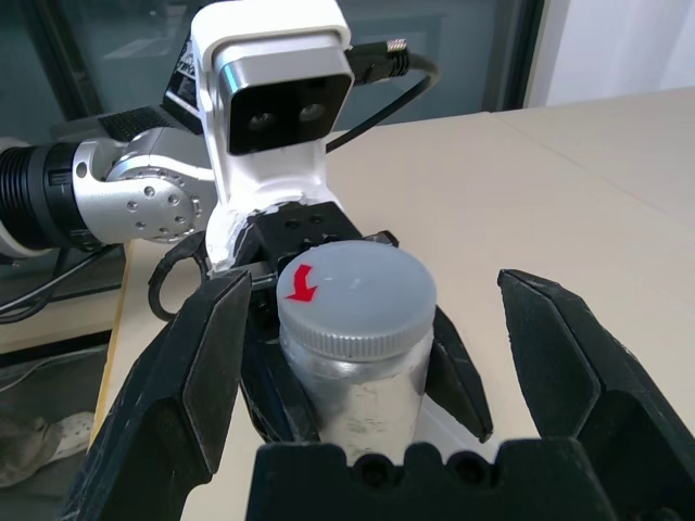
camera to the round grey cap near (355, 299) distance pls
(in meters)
about 0.14 m
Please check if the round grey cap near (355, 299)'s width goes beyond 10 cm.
no
